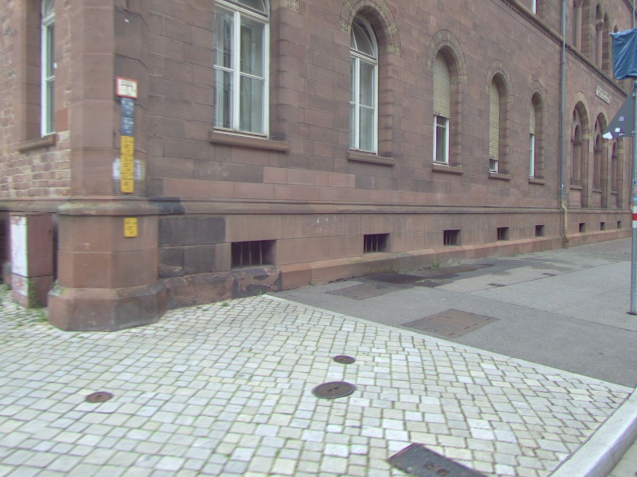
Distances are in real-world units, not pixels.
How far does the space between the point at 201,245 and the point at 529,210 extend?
1225 centimetres

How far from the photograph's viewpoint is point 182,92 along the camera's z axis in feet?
20.7

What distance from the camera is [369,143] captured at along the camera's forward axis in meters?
10.5

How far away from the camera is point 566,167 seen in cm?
1902

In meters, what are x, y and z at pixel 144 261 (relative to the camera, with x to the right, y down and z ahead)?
(-1.93, 0.25, 5.45)

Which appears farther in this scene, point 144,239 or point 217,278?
point 217,278

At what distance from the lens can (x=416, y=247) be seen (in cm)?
1070

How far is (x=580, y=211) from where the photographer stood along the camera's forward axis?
66.2ft

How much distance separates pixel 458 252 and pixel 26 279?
9.18 m

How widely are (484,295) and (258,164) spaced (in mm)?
3879

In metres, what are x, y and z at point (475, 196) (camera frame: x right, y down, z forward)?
(4.05, -1.05, 13.18)

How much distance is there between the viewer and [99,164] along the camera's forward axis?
5.23 meters

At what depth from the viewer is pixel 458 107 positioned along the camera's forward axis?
12.5 m

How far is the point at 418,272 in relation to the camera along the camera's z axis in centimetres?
1004

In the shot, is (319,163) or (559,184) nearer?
(319,163)

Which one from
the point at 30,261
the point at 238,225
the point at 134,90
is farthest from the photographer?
the point at 238,225

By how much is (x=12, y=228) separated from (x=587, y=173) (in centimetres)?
2181

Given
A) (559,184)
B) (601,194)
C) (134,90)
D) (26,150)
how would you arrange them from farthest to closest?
(601,194) → (559,184) → (26,150) → (134,90)

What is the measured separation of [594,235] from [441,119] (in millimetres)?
12029

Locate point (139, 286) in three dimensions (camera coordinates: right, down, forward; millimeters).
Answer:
(-1973, 515, 5398)

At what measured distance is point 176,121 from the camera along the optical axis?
6.28m

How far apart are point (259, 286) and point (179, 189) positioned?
1809 millimetres

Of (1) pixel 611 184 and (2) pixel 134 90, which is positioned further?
(1) pixel 611 184
